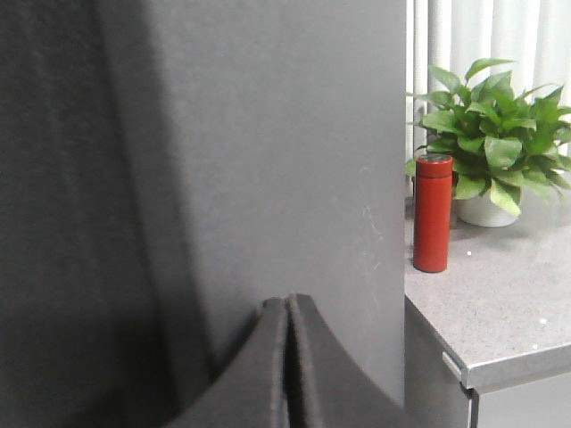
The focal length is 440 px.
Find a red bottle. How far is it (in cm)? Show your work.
Pixel: (432, 213)
Opposite edges: (431, 272), (434, 154)
Size in pixels = √((434 - 431)² + (272 - 154)²) = 118 px
Actual size ≈ 22.6 cm
Distance from the camera = focal length × actual size / size in pixels = 440 × 22.6 / 118 = 84.3 cm
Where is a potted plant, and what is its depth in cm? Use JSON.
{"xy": [487, 134], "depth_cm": 88.1}
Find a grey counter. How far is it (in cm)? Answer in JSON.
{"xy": [500, 303], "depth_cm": 73.7}
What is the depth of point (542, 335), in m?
0.66
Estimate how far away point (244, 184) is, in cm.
11.3
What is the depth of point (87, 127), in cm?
8.4
